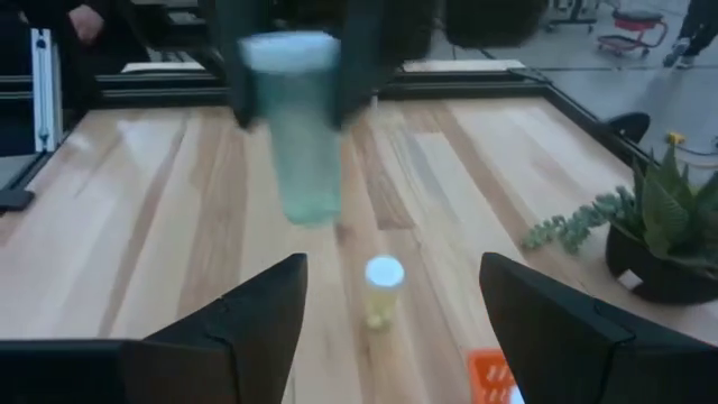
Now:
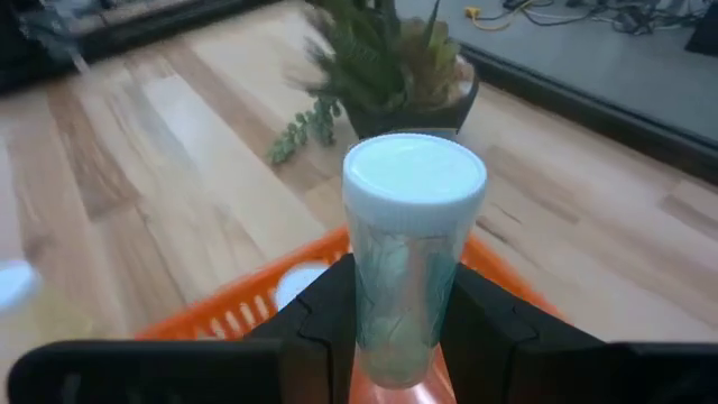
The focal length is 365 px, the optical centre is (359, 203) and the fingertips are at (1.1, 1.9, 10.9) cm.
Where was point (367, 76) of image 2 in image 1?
[666, 228]
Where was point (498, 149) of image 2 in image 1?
out of view
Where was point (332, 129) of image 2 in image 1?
[581, 241]
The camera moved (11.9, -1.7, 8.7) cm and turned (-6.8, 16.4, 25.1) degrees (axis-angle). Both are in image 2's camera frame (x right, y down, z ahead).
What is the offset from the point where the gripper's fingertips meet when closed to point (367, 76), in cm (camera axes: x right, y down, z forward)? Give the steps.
Match in image 1: (666, 228)
Lens distortion: small
With the camera's turn undone = (666, 228) rotated by (6.8, -16.4, -25.1) degrees = (502, 92)
Disparity in x = 502 - 367 = 135 px
Pixels from centre = 502 - 359 = 143 px
Depth = (focal length * move right - pixels from centre * move ahead) / disparity = (365 * 11.9 - 143 * 8.7) / 135 = (4343.5 - 1244.1) / 135 = 3099.4 / 135 = 23.0 cm
Right of the camera = (x - centre x) * depth / focal length = (367 - 359) * 23.0 / 365 = 0.5 cm
Down from the camera = (y - centre y) * depth / focal length = (76 - 203) * 23.0 / 365 = -8.0 cm
Offset = (right, down, depth) - fingertips = (0.5, -8.0, 23.0) - (1.1, 1.9, 10.9) = (-0.6, -9.9, 12.1) cm
Between the fingers? no
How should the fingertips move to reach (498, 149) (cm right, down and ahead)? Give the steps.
Match in image 1: out of view, so can't triangulate
Depth: about 29.3 cm
Right of the camera = (x - centre x) * depth / focal length = (498 - 359) * 29.3 / 365 = 11.2 cm
Down from the camera = (y - centre y) * depth / focal length = (149 - 203) * 29.3 / 365 = -4.3 cm
Offset = (right, down, depth) - fingertips = (11.2, -4.3, 29.3) - (1.1, 1.9, 10.9) = (10.1, -6.2, 18.4) cm
Between the fingers? no
